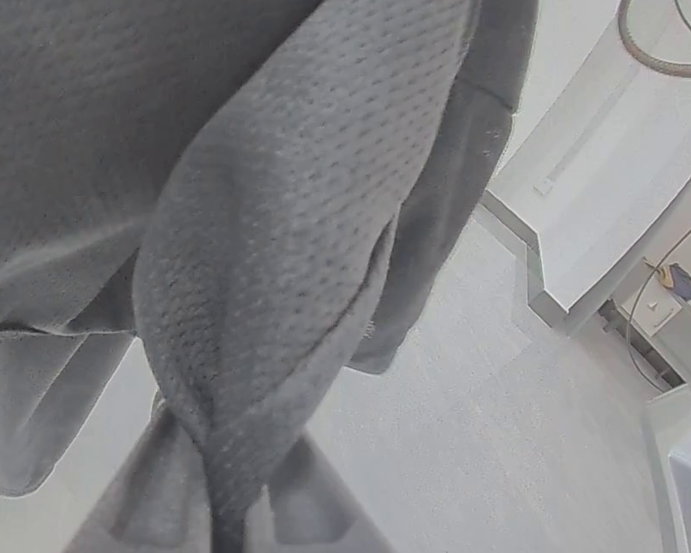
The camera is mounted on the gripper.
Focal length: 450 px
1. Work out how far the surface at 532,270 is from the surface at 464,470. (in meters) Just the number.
1.449
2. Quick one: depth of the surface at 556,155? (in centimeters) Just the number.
225.4
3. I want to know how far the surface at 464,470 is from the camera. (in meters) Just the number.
0.912
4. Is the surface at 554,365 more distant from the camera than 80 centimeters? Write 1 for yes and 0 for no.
1
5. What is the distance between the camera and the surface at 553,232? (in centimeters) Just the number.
228.5
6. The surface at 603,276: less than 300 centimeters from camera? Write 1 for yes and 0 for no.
1
